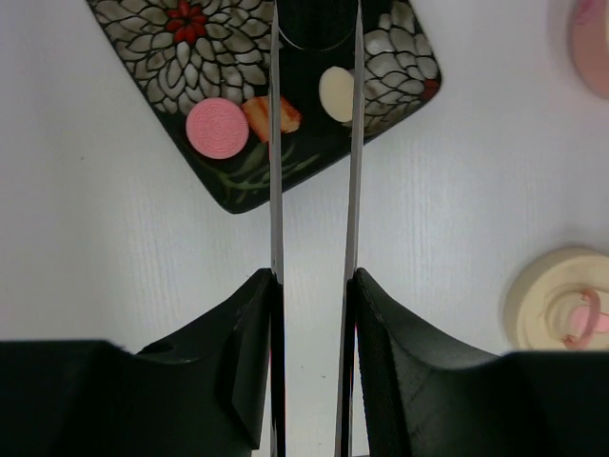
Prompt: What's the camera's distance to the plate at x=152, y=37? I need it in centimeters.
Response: 25.8 centimeters

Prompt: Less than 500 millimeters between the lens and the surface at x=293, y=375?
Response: Yes

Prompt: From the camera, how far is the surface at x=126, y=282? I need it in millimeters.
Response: 311 millimeters

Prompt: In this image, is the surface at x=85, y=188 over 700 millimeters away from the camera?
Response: No

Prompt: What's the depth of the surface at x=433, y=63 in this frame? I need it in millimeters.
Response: 261 millimeters

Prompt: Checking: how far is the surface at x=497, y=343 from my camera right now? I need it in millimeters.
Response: 339 millimeters

